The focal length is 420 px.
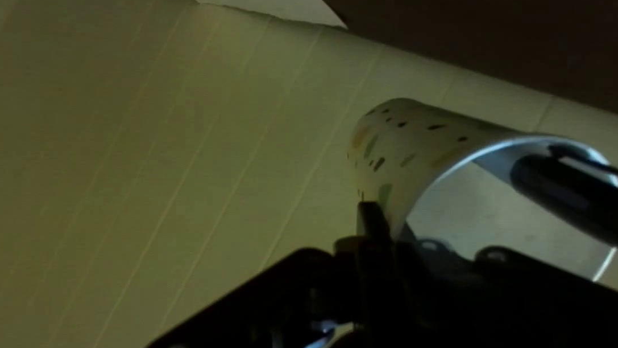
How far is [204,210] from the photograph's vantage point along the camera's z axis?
0.491 m

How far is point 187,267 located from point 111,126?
0.248 metres

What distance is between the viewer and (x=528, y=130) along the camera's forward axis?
343mm

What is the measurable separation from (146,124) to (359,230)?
47.6 centimetres

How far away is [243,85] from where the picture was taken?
498 millimetres

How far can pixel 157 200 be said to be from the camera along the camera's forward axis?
1.737 ft

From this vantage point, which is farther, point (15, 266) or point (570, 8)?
point (15, 266)

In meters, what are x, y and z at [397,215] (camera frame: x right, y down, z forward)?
(0.030, 0.014, 0.143)

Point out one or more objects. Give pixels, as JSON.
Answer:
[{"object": "black pen", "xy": [576, 196]}, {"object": "paper cup", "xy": [394, 151]}]

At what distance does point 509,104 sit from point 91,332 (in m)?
0.554

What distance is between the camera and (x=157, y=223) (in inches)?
20.58

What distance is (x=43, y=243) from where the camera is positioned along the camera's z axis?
1.978 ft

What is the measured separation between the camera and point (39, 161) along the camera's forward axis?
63.4 cm

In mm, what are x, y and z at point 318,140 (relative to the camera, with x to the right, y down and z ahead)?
(9, -35, 434)

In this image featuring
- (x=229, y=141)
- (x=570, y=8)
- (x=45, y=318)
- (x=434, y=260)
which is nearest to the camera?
(x=434, y=260)

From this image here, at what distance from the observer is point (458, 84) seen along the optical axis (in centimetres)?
37.3

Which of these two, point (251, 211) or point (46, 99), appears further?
point (46, 99)

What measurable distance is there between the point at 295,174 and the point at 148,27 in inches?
13.33
